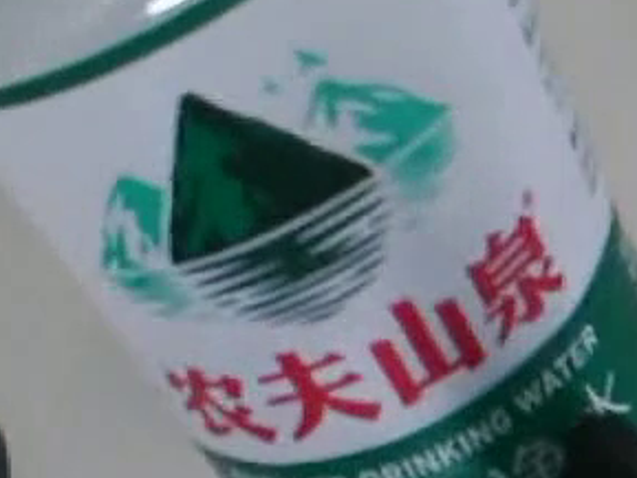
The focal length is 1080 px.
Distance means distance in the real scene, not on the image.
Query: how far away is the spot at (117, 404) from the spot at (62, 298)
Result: 20 mm
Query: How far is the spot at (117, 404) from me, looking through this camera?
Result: 163 mm
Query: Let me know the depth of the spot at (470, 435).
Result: 111 mm
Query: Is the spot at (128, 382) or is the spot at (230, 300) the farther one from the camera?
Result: the spot at (128, 382)
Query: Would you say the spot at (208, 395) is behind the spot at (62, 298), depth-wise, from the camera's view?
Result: nope
